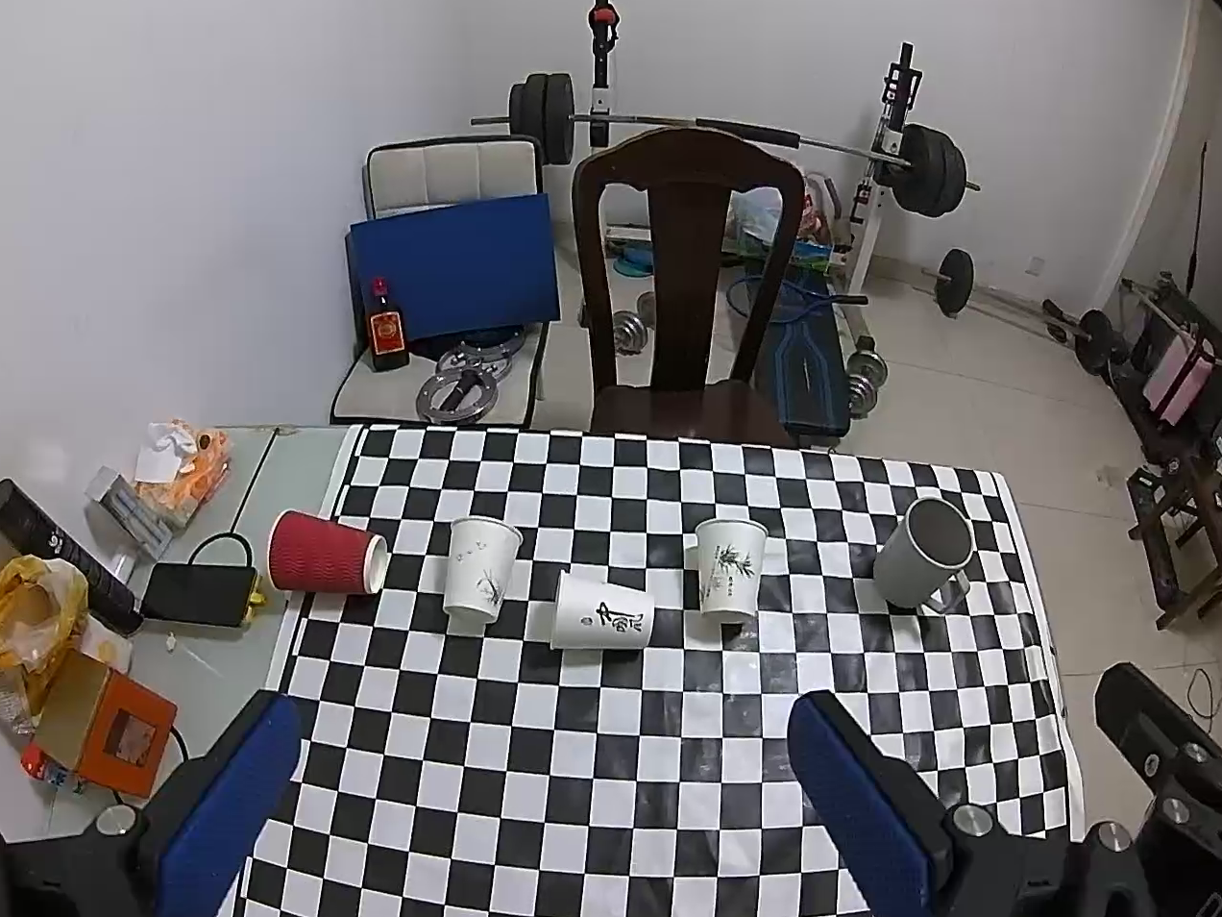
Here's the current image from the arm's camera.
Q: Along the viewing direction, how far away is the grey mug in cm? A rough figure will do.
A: 49 centimeters
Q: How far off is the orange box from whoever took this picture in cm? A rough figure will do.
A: 41 centimeters
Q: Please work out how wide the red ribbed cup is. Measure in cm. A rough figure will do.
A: 7 centimeters
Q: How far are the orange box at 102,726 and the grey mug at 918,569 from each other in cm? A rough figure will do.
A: 80 centimeters
